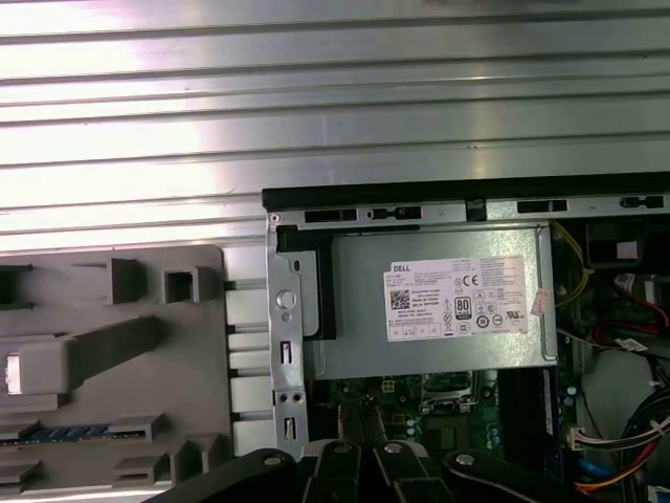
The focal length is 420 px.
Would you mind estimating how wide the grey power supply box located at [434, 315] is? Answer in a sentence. The true width of the grey power supply box located at [434, 315] is 7.4 cm.
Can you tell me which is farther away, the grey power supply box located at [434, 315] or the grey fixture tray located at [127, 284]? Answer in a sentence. In this photo, of the grey power supply box located at [434, 315] and the grey fixture tray located at [127, 284], the more distant one is the grey fixture tray.
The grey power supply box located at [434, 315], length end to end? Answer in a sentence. Lengthwise, the grey power supply box located at [434, 315] comes in at around 10.9 cm.
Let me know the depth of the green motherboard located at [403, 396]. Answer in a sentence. The green motherboard located at [403, 396] sits 35.9 cm from the camera.
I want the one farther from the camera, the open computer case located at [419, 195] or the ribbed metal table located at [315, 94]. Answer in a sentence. When the open computer case located at [419, 195] and the ribbed metal table located at [315, 94] are compared by camera distance, the farther is the ribbed metal table.
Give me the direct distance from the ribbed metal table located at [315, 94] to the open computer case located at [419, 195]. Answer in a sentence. distance from the ribbed metal table located at [315, 94] to the open computer case located at [419, 195] is roughly 22.0 cm
